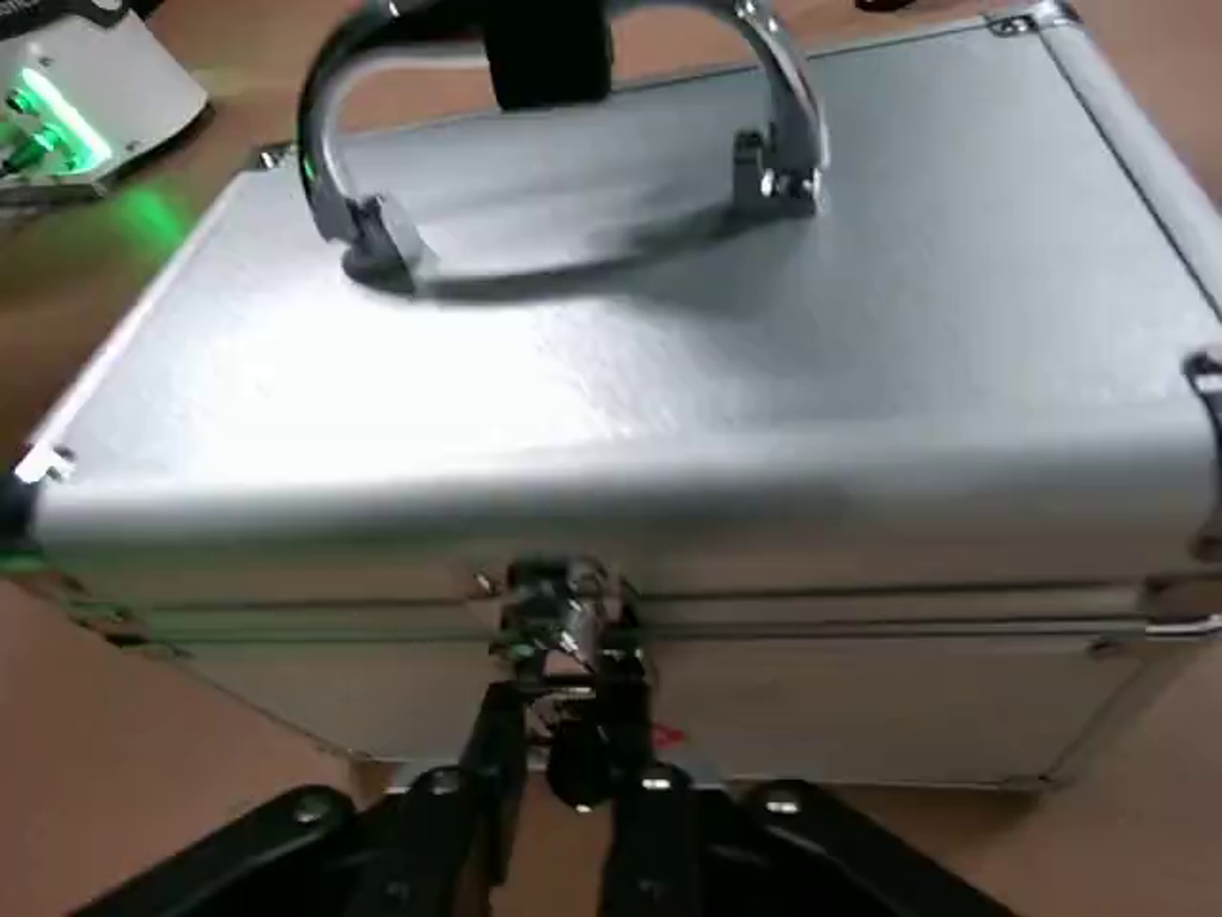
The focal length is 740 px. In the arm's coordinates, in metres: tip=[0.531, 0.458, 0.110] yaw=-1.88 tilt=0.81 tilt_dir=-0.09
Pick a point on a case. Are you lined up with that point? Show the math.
Case: at (881, 449)
Where the gripper would land if it went straight down: (572, 720)
Error right in the image ≈ 0.064 m
Error up in the image ≈ 0.018 m
Image right, in the arm's axes = (cos(yaw), sin(yaw)) = (cos(-1.88), sin(-1.88)) = (-0.304, -0.953)
Image up, in the arm's axes = (-sin(yaw), cos(yaw)) = (0.953, -0.304)
Move = error right × image right + error up × image up = 0.064 × (-0.304, -0.953) + 0.018 × (0.953, -0.304) = (-0.002, -0.066) m
Goal = tip + move = (0.531, 0.458) + (-0.002, -0.066) = (0.529, 0.392) m
Distance to move = √((-0.002)² + (-0.066)²) = 0.066 m
Lined up (within 0.02 m)? 0.066 ≥ 0.02, so no
